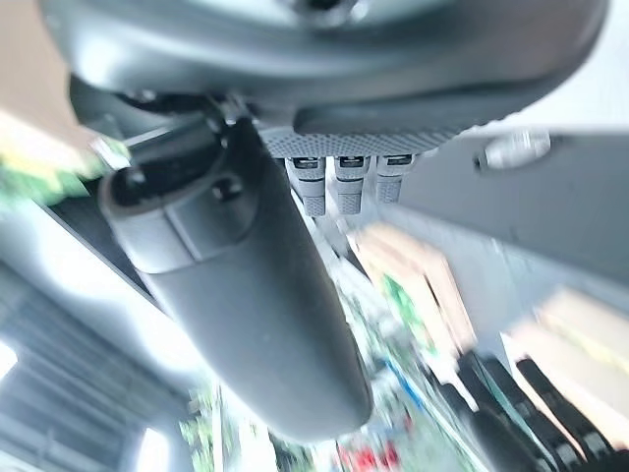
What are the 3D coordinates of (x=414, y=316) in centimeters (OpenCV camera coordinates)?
(36.6, 24.9, 103.0)

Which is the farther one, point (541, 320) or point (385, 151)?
point (541, 320)

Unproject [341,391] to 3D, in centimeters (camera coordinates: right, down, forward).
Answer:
(1.0, 4.8, 9.6)

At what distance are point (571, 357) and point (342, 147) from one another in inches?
20.21

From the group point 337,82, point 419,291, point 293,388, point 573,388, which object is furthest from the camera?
point 419,291

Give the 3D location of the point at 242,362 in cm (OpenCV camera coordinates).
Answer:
(-1.8, 3.0, 7.7)

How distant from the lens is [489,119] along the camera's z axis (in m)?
0.060

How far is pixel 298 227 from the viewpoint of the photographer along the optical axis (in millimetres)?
73

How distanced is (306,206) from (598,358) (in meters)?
0.479

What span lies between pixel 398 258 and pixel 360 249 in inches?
6.57

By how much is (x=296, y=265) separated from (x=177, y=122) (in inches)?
1.54

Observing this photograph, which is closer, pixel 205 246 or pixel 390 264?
pixel 205 246

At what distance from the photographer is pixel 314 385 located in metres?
0.088

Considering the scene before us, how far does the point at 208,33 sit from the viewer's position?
4.0 centimetres

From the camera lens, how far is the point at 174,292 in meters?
0.063

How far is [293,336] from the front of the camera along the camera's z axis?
7.7 cm

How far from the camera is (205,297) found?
64 mm

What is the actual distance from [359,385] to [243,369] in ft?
0.153

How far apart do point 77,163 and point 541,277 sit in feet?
2.077

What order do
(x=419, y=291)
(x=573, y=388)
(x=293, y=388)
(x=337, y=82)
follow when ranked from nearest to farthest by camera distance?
(x=337, y=82) → (x=293, y=388) → (x=573, y=388) → (x=419, y=291)

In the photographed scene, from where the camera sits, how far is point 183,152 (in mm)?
53

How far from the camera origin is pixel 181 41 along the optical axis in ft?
0.131

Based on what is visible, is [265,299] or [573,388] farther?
[573,388]
